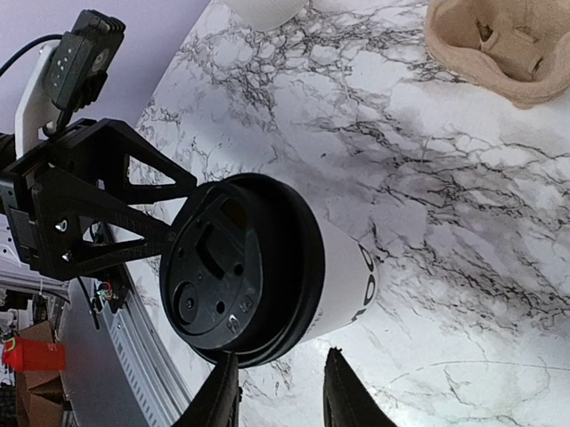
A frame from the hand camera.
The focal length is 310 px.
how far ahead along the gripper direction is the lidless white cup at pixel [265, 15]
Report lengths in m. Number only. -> 0.334
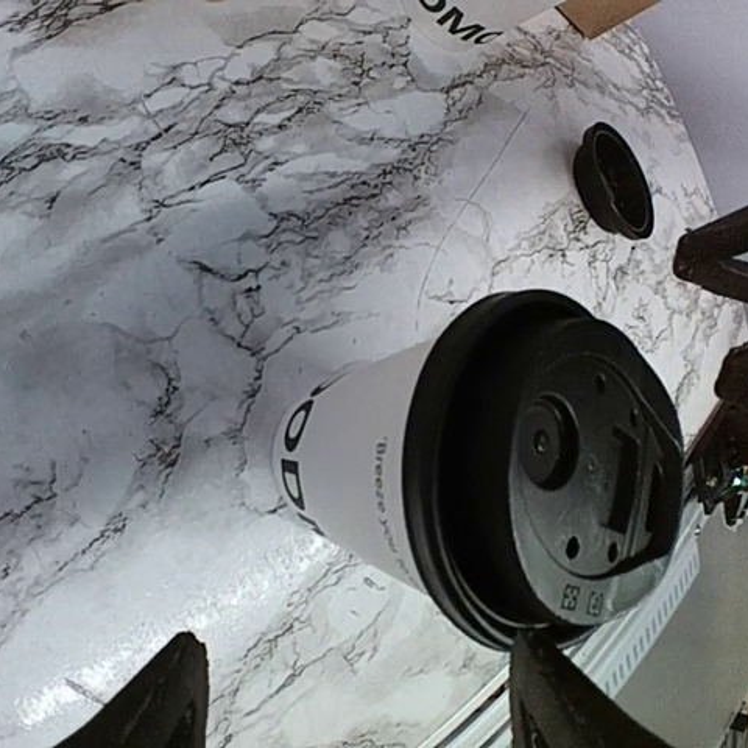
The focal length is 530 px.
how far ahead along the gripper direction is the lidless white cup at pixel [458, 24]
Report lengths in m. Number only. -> 0.244
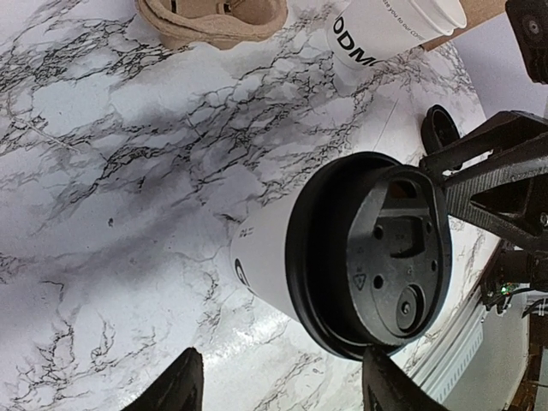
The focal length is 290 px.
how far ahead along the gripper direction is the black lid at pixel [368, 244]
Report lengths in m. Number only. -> 0.016
